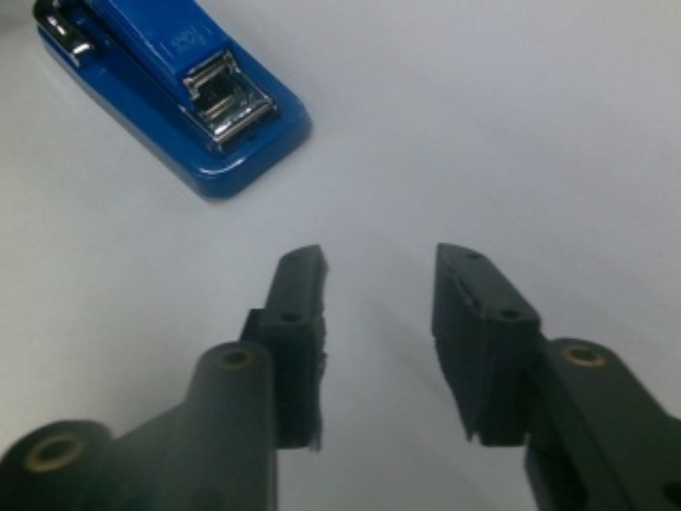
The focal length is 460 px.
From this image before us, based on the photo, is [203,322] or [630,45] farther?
[630,45]

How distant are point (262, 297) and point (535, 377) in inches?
3.60

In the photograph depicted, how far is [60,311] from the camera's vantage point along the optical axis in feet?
0.483

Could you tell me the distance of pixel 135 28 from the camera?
14.8 cm

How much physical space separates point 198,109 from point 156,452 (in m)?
0.118

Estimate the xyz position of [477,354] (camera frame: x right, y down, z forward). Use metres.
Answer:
(0.023, 0.016, 0.077)

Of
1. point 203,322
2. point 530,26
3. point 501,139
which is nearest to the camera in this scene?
point 203,322

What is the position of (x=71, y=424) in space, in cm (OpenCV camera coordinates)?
(-3.6, 2.3, 6.2)

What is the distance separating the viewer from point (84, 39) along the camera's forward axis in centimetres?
17.9

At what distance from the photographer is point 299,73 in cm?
18.4

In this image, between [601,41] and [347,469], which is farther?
[601,41]

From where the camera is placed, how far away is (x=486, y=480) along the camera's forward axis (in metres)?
0.118

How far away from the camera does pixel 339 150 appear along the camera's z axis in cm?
16.6

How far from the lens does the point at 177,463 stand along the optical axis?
0.052 m

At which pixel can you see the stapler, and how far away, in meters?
[175, 81], 0.145 meters

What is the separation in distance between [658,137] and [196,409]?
172 millimetres

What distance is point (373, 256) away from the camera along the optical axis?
0.147 meters

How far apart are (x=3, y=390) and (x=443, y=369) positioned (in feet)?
0.430
